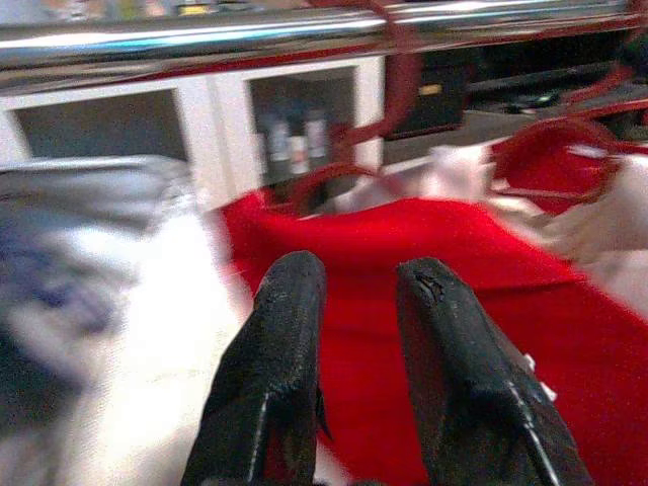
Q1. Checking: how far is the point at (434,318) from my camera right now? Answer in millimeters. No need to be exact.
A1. ~71 millimetres.

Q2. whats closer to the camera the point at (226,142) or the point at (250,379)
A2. The point at (250,379).

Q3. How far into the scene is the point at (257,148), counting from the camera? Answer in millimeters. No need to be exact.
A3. ~840 millimetres.

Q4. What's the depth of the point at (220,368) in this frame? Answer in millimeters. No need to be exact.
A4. ~65 millimetres.

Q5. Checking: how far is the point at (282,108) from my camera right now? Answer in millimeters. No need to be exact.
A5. ~885 millimetres.

